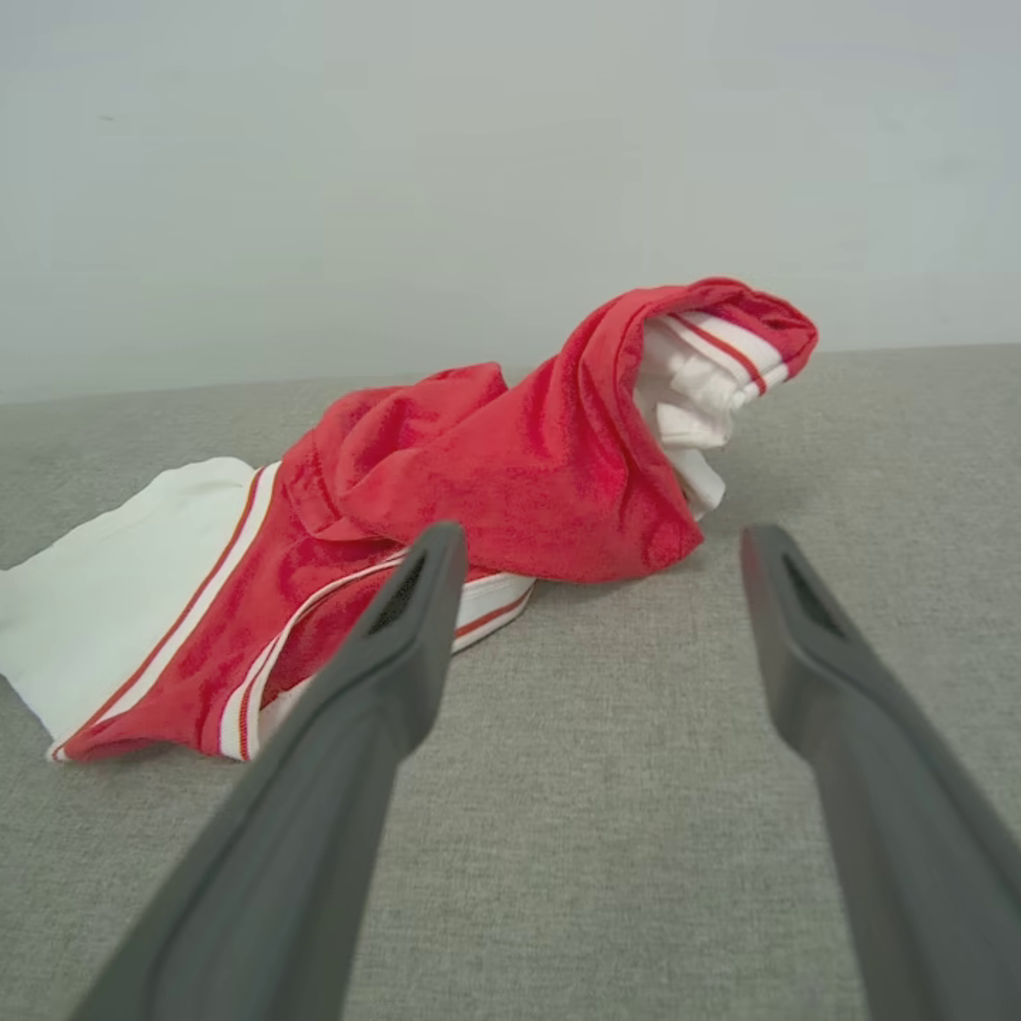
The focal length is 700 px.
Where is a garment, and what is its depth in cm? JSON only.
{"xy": [158, 633], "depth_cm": 27.4}
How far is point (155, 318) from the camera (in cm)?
63.1
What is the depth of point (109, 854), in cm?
21.3
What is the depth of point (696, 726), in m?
0.229
